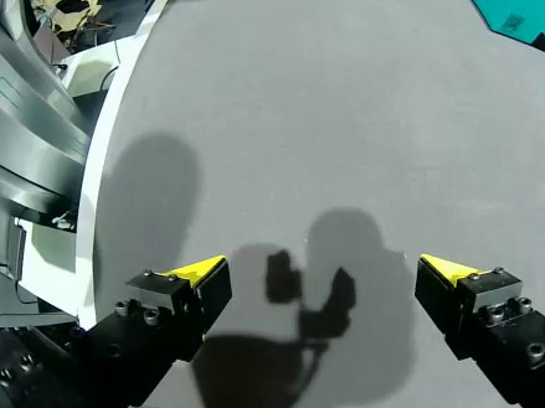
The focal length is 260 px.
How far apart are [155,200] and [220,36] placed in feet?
0.786

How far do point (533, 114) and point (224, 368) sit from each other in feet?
1.795

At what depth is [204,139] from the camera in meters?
0.282

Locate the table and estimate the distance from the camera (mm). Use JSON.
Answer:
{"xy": [330, 68], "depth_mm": 285}

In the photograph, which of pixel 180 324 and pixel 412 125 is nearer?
pixel 180 324

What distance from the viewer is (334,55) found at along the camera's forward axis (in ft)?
0.949

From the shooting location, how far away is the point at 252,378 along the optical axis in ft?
0.739

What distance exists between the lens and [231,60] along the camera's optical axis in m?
0.303

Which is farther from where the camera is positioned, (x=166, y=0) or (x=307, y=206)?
(x=166, y=0)

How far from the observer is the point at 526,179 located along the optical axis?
0.226 m

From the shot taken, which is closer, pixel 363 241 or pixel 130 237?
pixel 363 241

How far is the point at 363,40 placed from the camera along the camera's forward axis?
0.956ft

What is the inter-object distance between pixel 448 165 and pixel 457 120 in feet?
0.222

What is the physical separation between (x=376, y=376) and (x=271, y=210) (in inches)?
8.05

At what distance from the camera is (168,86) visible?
306mm

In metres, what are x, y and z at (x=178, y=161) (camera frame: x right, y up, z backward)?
(-0.107, 0.044, -0.280)

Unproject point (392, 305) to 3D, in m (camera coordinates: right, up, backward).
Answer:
(0.112, -0.104, -0.225)

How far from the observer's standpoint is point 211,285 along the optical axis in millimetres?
102
